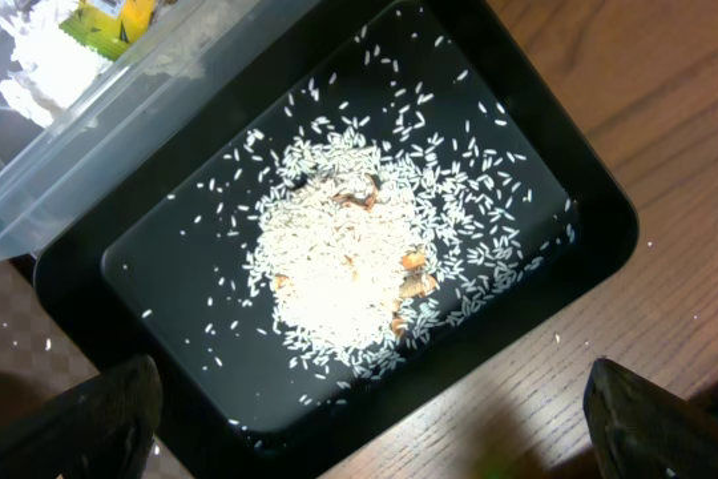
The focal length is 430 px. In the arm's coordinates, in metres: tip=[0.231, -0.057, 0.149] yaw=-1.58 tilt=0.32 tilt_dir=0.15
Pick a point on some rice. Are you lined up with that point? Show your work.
Rice: at (343, 253)
Going straight down, the gripper lands at: (382, 267)
Error right in the picture ~ -0.022 m
Error up in the picture ~ 0.008 m
Picture right, in the arm's axes = (cos(yaw), sin(yaw)) = (cos(-1.58), sin(-1.58)) = (-0.009, -1.000)
Picture up, in the arm's axes = (-sin(yaw), cos(yaw)) = (1.000, -0.009)
Move = error right * picture right + error up * picture up = -0.022 * (-0.009, -1.000) + 0.008 * (1.000, -0.009) = (0.008, 0.022) m
New position = tip + move = (0.231, -0.057) + (0.008, 0.022) = (0.239, -0.035) m
Distance to move = sqrt(0.008**2 + 0.022**2) = 0.023 m
Lined up (within 0.02 m)? 0.023 >= 0.02, so no
